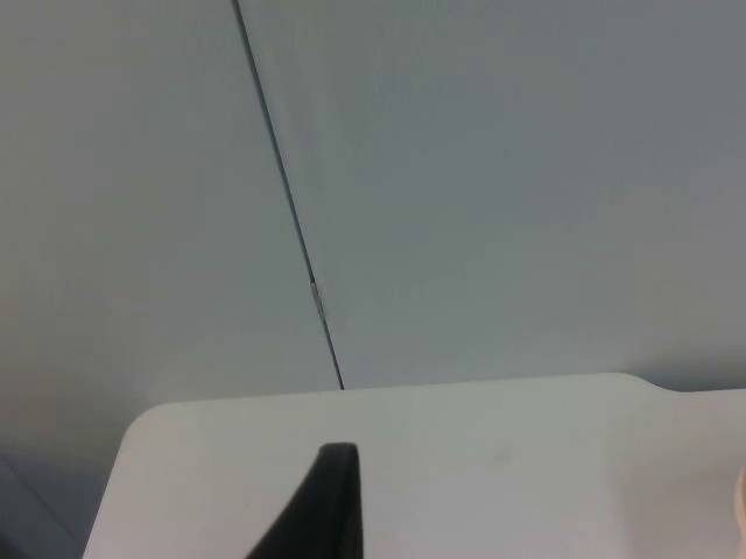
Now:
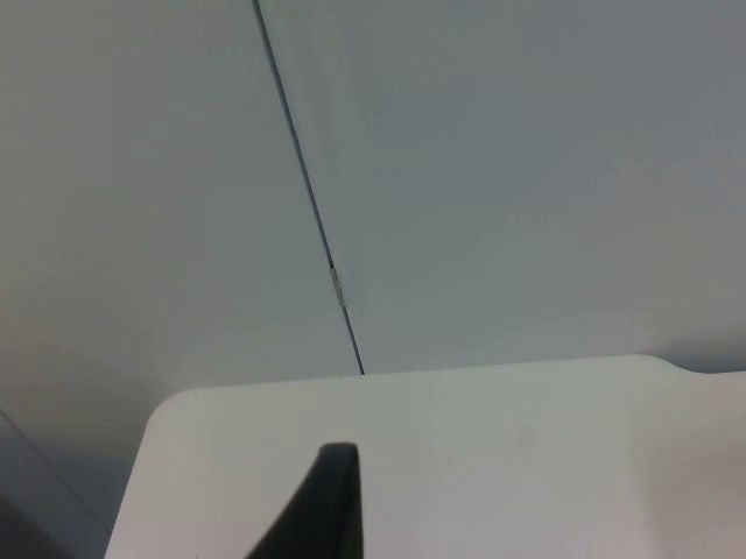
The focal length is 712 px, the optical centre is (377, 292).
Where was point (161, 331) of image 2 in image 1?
[138, 344]
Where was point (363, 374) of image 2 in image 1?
[343, 389]
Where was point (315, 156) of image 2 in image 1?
[296, 169]
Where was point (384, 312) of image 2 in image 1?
[365, 327]
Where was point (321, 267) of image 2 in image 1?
[301, 280]
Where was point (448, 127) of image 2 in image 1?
[430, 142]
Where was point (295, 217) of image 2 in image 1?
[276, 229]
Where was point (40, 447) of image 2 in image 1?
[13, 462]
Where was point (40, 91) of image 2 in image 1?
[17, 99]
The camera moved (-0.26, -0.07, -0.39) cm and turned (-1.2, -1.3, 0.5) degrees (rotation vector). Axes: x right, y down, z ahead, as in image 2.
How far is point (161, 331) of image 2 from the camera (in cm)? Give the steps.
In image 1: (138, 344)
Lens distortion: small
Corrected for the turn = (138, 344) rotated by (1.2, 1.3, -0.5) degrees = (157, 331)
Shift in x = 157 − 161 = -4 px, too small to triangulate
Depth ≈ 68.0 cm
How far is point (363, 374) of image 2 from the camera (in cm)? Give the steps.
In image 1: (343, 389)
Lens distortion: small
Corrected for the turn = (343, 389) rotated by (1.2, 1.3, -0.5) degrees = (360, 374)
Shift in x = 360 − 363 = -3 px, too small to triangulate
Depth ≈ 71.3 cm
